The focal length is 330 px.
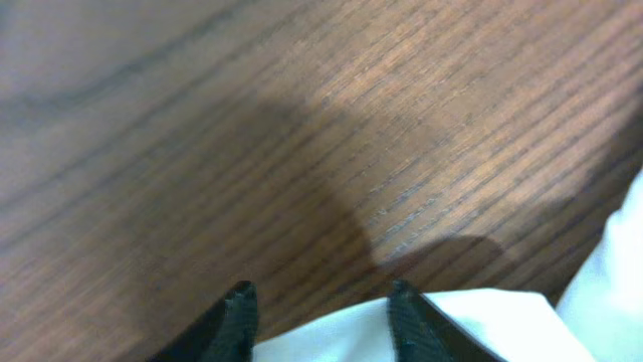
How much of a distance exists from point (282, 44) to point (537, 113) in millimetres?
88

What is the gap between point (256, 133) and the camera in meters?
0.111

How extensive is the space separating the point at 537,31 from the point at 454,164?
52mm

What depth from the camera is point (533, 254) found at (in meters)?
0.105

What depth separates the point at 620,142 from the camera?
10.5 centimetres

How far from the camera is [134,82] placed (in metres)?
0.113

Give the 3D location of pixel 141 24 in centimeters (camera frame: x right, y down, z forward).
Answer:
(-6.4, -5.5, 11.4)

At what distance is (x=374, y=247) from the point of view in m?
0.108

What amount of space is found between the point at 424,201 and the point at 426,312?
44 mm

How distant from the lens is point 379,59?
109 millimetres

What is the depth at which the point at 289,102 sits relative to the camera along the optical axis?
0.110m

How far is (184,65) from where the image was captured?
0.112 metres

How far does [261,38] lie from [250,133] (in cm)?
3.3

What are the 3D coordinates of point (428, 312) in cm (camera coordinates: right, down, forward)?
(2.3, 2.9, 7.1)

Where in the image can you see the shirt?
(472, 327)
